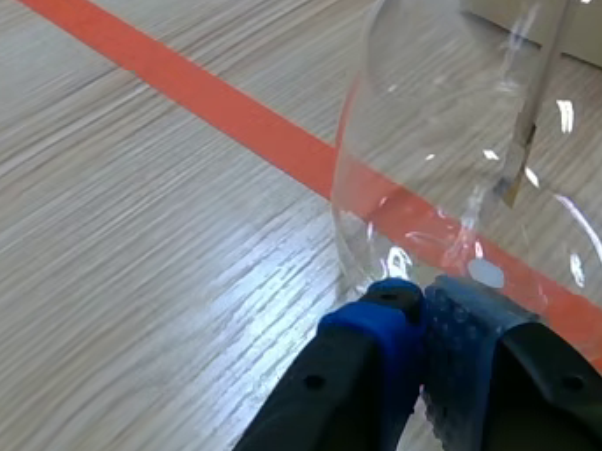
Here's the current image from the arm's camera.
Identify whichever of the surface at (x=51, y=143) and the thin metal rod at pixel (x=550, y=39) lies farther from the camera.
the surface at (x=51, y=143)

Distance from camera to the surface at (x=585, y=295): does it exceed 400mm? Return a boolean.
false

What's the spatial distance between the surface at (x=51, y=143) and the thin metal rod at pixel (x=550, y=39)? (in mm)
176mm

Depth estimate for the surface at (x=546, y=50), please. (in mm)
133mm

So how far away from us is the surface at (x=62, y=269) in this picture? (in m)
0.210m

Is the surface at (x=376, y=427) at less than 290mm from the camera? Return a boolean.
true

